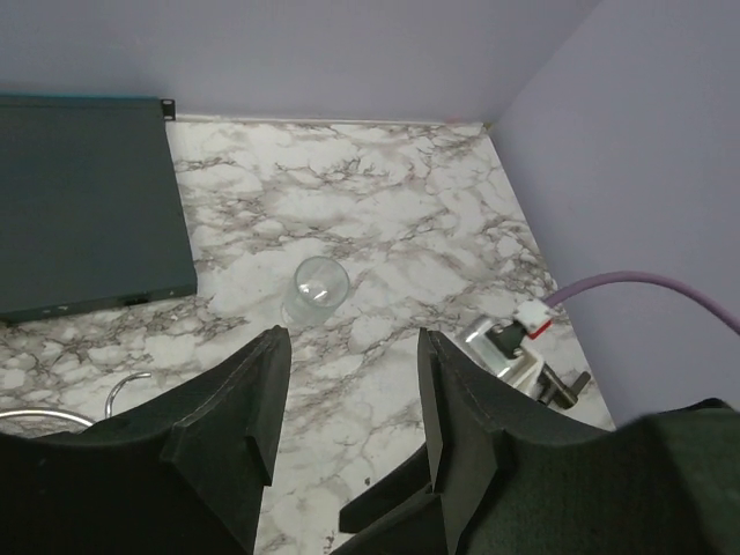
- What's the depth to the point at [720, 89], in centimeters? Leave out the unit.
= 59.5
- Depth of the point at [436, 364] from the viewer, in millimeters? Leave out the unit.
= 121
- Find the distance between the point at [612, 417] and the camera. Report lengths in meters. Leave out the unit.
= 0.793
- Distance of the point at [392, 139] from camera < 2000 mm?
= yes
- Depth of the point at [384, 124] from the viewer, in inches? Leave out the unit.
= 32.9
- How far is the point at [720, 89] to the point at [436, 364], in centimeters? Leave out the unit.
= 70.7
